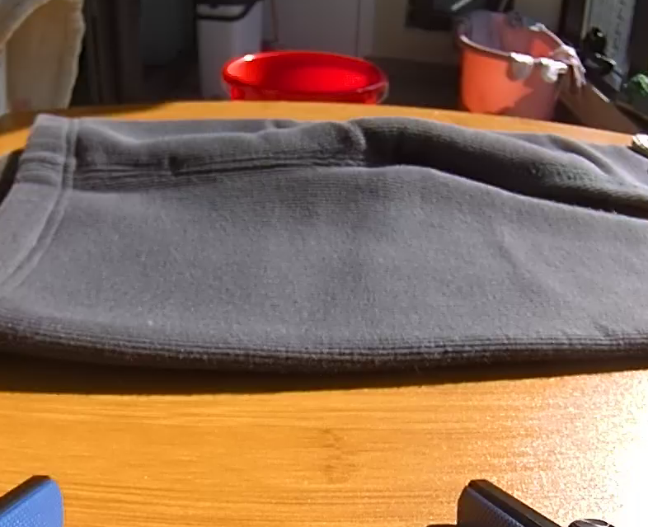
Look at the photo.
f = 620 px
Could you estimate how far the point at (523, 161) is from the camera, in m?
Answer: 0.30 metres.
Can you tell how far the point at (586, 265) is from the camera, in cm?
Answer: 26 centimetres.
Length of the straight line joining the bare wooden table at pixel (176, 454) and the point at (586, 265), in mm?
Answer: 190 millimetres.
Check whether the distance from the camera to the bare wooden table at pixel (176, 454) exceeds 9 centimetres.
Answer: Yes.
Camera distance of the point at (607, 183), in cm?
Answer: 31 centimetres.
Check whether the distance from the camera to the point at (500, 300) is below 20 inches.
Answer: Yes.
